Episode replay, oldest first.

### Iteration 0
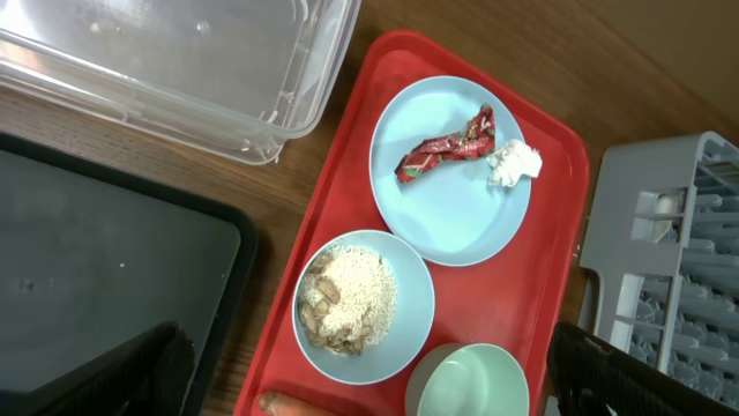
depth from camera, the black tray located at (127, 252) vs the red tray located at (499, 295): closer
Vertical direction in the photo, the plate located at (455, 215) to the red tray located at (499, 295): down.
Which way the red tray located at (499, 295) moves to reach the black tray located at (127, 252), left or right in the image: left.

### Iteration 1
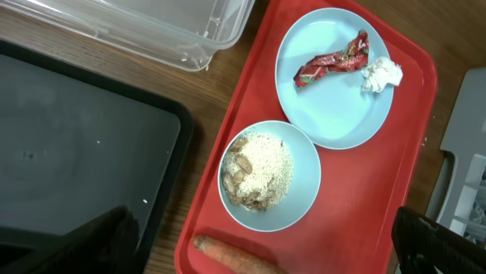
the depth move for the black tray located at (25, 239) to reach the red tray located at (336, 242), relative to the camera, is farther
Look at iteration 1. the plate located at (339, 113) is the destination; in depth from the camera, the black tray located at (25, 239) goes farther
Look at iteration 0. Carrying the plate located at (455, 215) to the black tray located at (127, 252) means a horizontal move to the left in the frame.
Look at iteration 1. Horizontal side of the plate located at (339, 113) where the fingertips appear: left
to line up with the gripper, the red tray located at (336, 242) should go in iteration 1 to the left.
